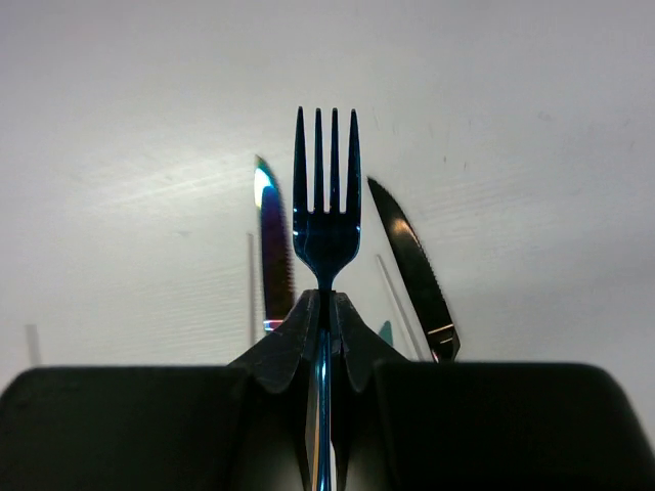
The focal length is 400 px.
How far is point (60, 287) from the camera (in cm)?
26.5
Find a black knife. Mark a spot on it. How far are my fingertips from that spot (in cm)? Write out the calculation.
Where the fingertips would meet: pixel (324, 300), depth ≈ 14.9 cm
Black knife: pixel (420, 280), depth ≈ 24.1 cm
Forward = object depth − fingertip depth = 24.1 − 14.9 = 9.2 cm
Right of the fingertips ≈ 5.7 cm
Down from the fingertips ≈ 0.1 cm
Total distance = √(forward² + right² + down²) = √(9.2² + 5.7² + 0.1²) = 10.8 cm
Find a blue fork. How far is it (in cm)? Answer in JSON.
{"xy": [325, 235], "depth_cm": 13.8}
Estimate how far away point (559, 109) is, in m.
0.229
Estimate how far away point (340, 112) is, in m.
0.240
